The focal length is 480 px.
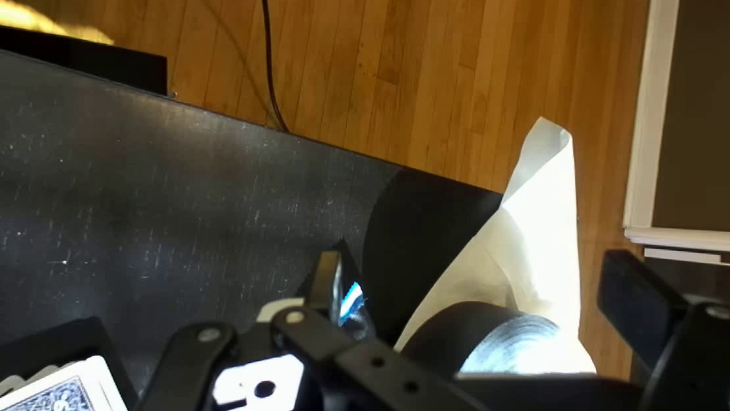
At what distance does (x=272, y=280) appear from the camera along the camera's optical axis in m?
0.264

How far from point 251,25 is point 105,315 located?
894 millimetres

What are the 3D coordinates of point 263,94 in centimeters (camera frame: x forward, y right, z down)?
(102.3, -21.2, -23.2)

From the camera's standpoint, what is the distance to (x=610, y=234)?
1711 millimetres

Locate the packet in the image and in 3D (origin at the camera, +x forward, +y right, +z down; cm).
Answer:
(353, 302), at (27.7, -0.7, 5.6)

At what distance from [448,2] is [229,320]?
3.971 feet

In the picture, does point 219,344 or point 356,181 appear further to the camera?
point 356,181

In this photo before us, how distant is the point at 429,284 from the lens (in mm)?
322

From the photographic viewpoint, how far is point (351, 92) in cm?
112.8

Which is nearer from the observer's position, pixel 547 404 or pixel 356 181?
pixel 547 404

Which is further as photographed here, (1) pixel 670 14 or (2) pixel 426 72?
(1) pixel 670 14

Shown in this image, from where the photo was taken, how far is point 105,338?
0.733ft

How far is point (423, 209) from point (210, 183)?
0.137 meters

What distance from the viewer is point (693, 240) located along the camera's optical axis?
1579 mm

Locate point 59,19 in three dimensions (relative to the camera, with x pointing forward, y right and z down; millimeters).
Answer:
(836, -513, -312)

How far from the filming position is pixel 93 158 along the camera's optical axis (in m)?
0.218

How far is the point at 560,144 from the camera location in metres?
0.373

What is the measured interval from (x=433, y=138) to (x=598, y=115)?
0.742 meters
